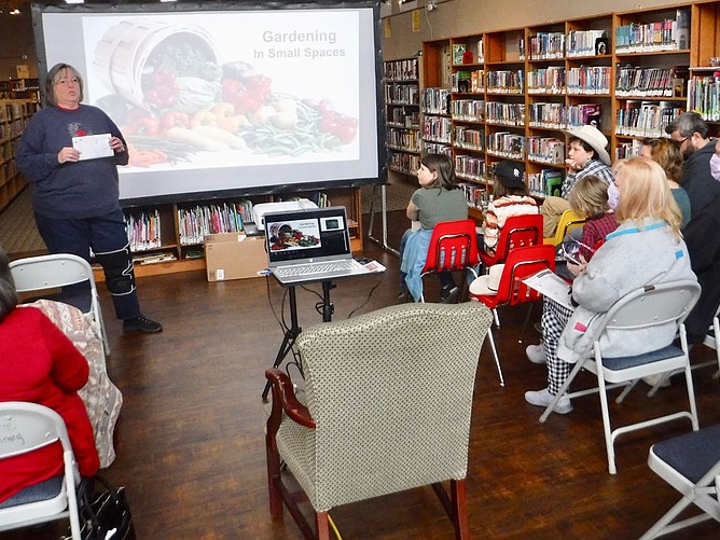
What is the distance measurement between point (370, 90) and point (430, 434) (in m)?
5.00

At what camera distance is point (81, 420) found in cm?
236

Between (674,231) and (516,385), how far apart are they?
1311 millimetres

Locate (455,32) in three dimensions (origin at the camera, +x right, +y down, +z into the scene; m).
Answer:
(1.21, -3.02, 9.66)

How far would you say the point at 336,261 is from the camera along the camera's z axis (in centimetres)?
385

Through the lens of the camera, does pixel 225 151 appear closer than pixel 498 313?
No

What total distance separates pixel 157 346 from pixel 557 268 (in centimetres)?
255

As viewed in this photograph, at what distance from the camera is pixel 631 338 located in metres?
3.09

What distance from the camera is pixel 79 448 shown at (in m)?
2.34

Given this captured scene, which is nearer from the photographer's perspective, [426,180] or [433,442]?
[433,442]

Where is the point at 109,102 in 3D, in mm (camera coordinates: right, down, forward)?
(-2030, -1355, 6239)

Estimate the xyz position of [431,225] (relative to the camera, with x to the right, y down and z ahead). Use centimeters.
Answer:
(47, -29, 494)

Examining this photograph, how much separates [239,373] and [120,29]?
3273 millimetres

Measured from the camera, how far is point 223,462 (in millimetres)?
3345

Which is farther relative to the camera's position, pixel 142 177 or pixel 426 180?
pixel 142 177

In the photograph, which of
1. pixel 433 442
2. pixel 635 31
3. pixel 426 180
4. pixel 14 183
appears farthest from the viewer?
pixel 14 183

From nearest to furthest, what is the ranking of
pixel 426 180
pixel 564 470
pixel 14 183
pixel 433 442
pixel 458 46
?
pixel 433 442 → pixel 564 470 → pixel 426 180 → pixel 458 46 → pixel 14 183

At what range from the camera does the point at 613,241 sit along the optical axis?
121 inches

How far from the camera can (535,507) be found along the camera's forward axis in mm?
2853

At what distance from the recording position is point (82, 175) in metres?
4.81

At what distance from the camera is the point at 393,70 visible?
11.8 metres

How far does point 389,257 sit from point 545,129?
219 cm

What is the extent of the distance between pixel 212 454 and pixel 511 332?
2.21 m
